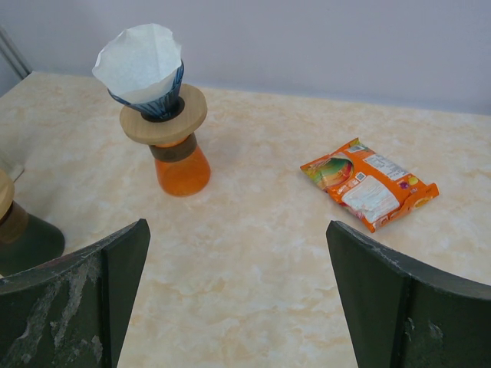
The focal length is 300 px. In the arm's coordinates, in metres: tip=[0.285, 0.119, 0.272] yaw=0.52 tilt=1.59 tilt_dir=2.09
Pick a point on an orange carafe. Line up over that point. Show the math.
Orange carafe: at (185, 176)
Going straight down, the gripper lands at: (260, 352)
Error right in the picture: about -0.107 m
Error up in the picture: about 0.236 m
Picture right, in the arm's axes = (cos(yaw), sin(yaw)) = (cos(0.52), sin(0.52)) = (0.868, 0.497)
Picture up, in the arm's axes = (-sin(yaw), cos(yaw)) = (-0.497, 0.868)
Move = error right * picture right + error up * picture up = -0.107 * (0.868, 0.497) + 0.236 * (-0.497, 0.868) = (-0.210, 0.152) m
Goal = tip + move = (0.285, 0.119) + (-0.210, 0.152) = (0.075, 0.271) m
Length of the move = sqrt((-0.210)^2 + 0.152^2) = 0.259 m
Already lined up (within 0.02 m)? 0.259 >= 0.02, so no
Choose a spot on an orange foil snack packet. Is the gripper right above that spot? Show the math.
Orange foil snack packet: at (376, 189)
Going straight down, the gripper lands at: (260, 352)
Error right in the picture: about 0.173 m
Error up in the picture: about 0.195 m
Picture right, in the arm's axes = (cos(yaw), sin(yaw)) = (cos(0.52), sin(0.52)) = (0.868, 0.497)
Picture up, in the arm's axes = (-sin(yaw), cos(yaw)) = (-0.497, 0.868)
Move = error right * picture right + error up * picture up = 0.173 * (0.868, 0.497) + 0.195 * (-0.497, 0.868) = (0.053, 0.255) m
Goal = tip + move = (0.285, 0.119) + (0.053, 0.255) = (0.338, 0.374) m
Length of the move = sqrt(0.053^2 + 0.255^2) = 0.260 m
Lined up (within 0.02 m)? 0.260 >= 0.02, so no
